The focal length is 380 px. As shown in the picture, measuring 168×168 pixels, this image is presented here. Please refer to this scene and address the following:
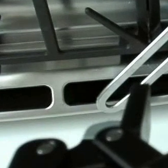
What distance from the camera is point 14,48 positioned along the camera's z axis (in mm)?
462

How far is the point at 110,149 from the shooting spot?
0.112 metres

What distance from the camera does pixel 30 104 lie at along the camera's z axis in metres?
0.458

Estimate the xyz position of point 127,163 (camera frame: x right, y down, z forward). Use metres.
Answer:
(0.012, 0.021, 0.103)

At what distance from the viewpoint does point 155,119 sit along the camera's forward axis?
46.6 centimetres

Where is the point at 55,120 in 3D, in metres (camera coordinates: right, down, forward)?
(-0.031, 0.044, 0.482)

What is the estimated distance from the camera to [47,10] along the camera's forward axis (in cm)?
39.4

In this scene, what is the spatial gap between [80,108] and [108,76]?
0.050m

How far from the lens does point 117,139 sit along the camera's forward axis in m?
0.116

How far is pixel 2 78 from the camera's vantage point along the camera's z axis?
1.478ft

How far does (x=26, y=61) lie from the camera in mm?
447

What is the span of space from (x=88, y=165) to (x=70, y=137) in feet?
1.177

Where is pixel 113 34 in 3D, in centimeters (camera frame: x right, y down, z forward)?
(3.2, -5.6, 43.1)

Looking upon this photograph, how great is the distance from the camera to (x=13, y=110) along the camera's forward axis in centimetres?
45.9
